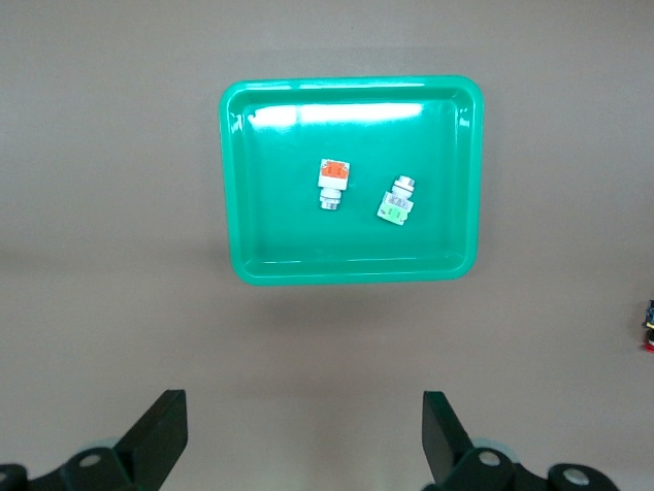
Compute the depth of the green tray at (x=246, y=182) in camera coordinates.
Maybe 53.8 cm.
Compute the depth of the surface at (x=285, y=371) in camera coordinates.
Maybe 60.2 cm.
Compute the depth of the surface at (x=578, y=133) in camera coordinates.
Maybe 53.3 cm.
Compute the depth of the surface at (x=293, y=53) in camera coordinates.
Maybe 51.0 cm.
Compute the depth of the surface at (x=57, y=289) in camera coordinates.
Maybe 57.2 cm.
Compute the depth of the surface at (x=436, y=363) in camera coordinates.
Maybe 60.2 cm.
